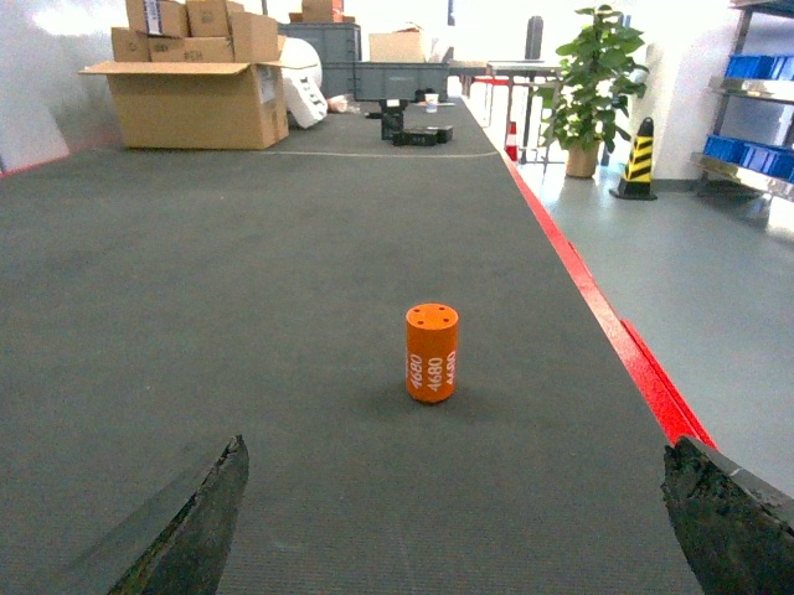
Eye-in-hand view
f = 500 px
If the orange cylinder seen at (431, 322) and the red strip seen at (679, 422) traded places in a tray, with the red strip seen at (679, 422) moving to where the orange cylinder seen at (431, 322) is, which way in the image would the red strip seen at (679, 422) move, right or left?
A) right
B) left
Answer: B)
Spin the picture a full turn in its own plane. Which side of the red strip seen at (679, 422) is the orange cylinder seen at (431, 322) on then, right or left?
A) right
B) left
Answer: B)
Pushing a blind up over this picture from the bottom, which disappears first: the orange cylinder seen at (431, 322) or the red strip seen at (679, 422)?
A) the red strip
B) the orange cylinder
Answer: A)
